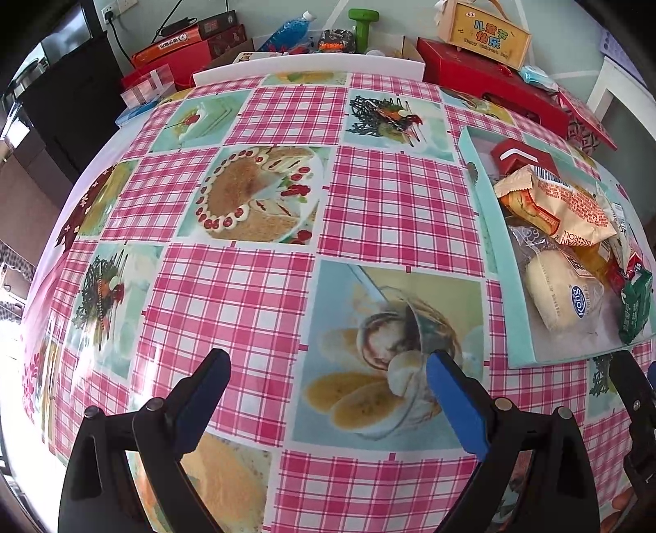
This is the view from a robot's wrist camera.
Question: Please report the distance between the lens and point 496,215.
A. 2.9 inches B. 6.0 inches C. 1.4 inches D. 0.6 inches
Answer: B

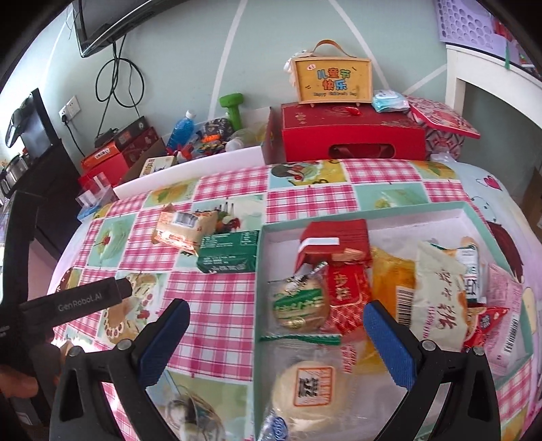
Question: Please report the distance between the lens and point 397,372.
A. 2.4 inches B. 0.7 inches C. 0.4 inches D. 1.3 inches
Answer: A

